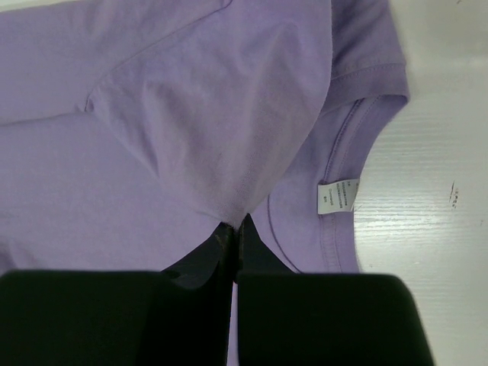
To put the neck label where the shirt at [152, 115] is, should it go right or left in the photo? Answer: Left
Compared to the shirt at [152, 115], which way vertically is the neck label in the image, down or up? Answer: Down
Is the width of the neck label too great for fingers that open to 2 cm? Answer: Yes
